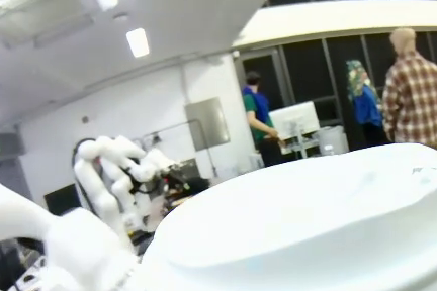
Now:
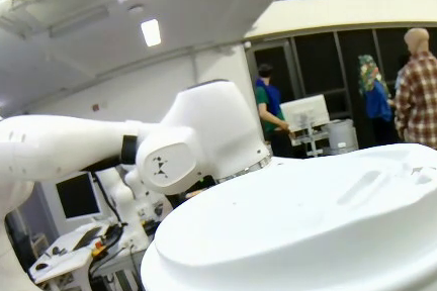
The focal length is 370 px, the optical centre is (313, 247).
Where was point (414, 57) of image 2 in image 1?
[400, 57]
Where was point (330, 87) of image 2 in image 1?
[319, 94]
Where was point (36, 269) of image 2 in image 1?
[24, 280]
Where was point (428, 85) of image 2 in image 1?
[416, 85]
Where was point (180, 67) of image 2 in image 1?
[169, 77]
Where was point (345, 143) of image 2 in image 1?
[336, 151]
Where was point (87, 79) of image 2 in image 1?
[76, 91]
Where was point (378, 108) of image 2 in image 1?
[368, 113]
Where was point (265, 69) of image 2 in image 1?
[253, 77]
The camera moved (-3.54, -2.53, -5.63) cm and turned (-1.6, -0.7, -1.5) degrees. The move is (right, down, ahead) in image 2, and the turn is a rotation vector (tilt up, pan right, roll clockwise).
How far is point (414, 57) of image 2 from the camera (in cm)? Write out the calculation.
In image 1: (400, 57)
Lens distortion: too large to triangulate
Estimated depth: about 221.4 cm
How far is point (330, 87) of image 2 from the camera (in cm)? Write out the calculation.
In image 1: (319, 94)
Lens distortion: too large to triangulate
Estimated depth: about 594.9 cm
